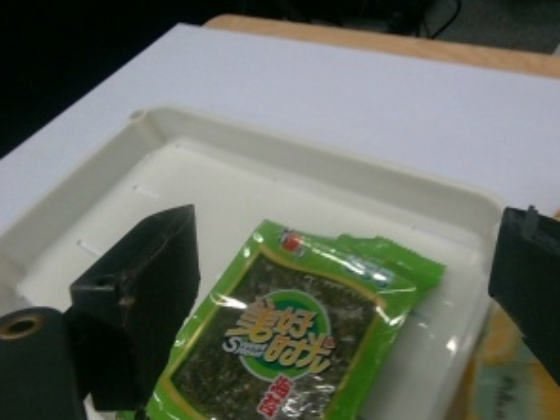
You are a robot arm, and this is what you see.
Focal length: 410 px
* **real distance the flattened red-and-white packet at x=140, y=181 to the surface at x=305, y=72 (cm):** Not in this picture
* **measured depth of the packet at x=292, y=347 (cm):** 21.3
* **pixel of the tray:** x=216, y=129
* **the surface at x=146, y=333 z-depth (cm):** 7.2
